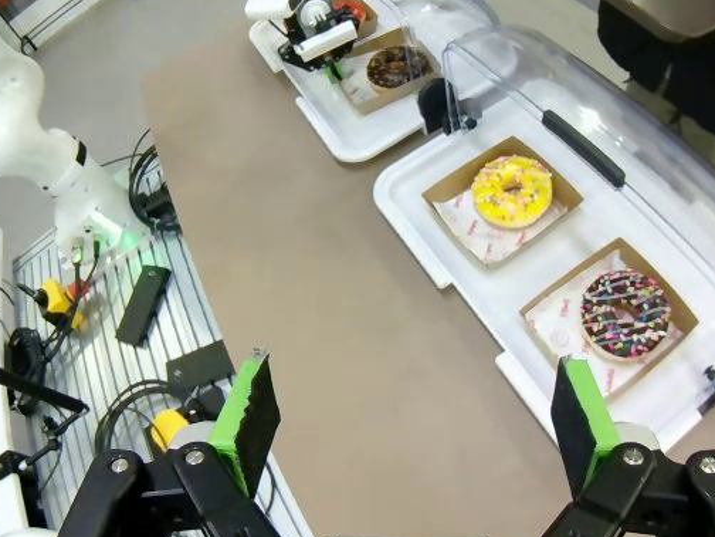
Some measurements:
1. If the photo is rotated 180 degrees, on which side of the chocolate sprinkled donut seen at (389, 68) does the yellow donut seen at (511, 189) appear, right or left?
Left
2. Shove the chocolate sprinkled donut seen at (389, 68) toward the yellow donut seen at (511, 189): does it go left or right in this picture?
Right
